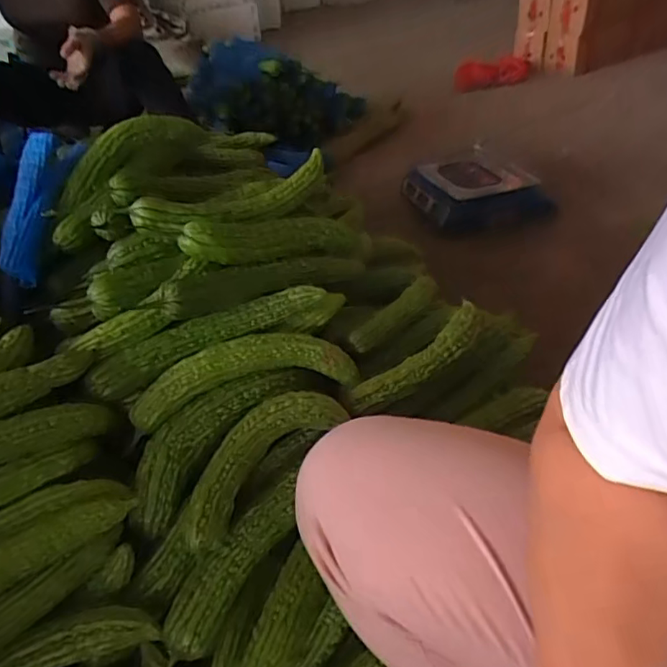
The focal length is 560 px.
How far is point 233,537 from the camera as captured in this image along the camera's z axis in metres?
0.551

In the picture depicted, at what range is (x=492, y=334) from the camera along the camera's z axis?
28.09 inches

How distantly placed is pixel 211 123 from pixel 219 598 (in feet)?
3.940

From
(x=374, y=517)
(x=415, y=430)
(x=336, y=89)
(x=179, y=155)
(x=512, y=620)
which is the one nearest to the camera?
(x=512, y=620)

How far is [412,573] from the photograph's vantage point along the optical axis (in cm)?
37.2

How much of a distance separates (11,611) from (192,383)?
246 millimetres

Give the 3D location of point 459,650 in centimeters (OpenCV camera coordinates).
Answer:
(8.2, 20.5, 36.5)

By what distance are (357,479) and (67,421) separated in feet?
0.960

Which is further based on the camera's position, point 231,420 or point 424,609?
point 231,420

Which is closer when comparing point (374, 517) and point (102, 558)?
point (374, 517)

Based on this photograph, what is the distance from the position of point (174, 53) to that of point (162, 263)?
88.49 inches

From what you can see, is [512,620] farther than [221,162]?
No

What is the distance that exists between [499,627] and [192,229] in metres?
0.451

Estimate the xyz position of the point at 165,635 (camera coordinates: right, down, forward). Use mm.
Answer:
(-152, 273, 511)

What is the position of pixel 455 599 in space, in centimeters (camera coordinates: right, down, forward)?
(7.8, 16.9, 35.9)

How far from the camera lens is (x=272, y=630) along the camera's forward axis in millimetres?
481

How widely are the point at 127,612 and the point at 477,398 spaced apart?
450mm

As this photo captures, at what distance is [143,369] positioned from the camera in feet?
1.914

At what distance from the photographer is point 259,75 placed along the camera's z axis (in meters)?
1.543

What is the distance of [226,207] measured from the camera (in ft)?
2.162

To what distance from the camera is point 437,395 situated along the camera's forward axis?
694 mm

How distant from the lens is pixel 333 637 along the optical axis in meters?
0.510

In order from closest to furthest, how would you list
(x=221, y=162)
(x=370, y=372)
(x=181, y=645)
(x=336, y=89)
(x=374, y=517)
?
1. (x=374, y=517)
2. (x=181, y=645)
3. (x=370, y=372)
4. (x=221, y=162)
5. (x=336, y=89)
